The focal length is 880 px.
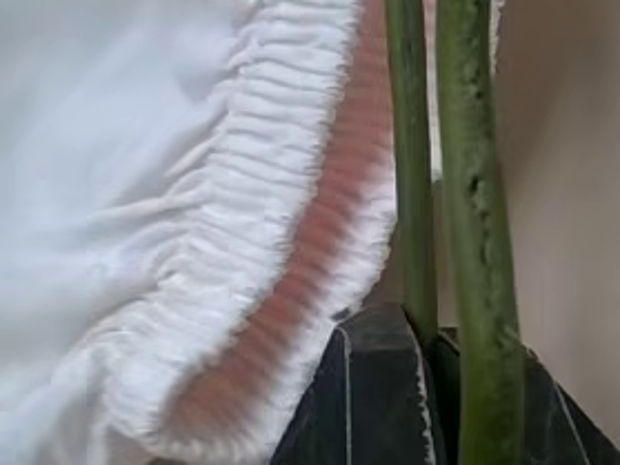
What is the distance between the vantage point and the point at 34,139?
0.182m

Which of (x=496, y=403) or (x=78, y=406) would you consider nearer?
(x=496, y=403)

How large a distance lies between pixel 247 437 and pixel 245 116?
0.050 m

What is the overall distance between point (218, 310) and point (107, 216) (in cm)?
3.3

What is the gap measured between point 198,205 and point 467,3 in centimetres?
8.9

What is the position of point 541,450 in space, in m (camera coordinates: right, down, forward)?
(0.018, 0.017, 0.065)

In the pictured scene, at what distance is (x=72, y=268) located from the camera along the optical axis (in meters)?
0.159

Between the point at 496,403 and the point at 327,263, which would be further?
the point at 327,263

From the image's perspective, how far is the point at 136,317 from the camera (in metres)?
0.148

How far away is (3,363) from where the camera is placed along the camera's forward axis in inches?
6.73

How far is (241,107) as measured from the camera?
142 millimetres

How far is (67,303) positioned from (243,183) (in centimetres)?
4.4

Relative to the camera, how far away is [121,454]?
147 millimetres

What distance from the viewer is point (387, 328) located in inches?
3.13

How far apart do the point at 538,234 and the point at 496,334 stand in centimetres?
7.6

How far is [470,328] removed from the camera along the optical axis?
0.210ft

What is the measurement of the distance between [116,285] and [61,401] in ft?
0.071

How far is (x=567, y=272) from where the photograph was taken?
0.437 feet

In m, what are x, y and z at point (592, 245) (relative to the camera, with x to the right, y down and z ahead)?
(0.043, 0.002, 0.133)

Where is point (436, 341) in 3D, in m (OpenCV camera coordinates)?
(0.012, 0.010, 0.082)
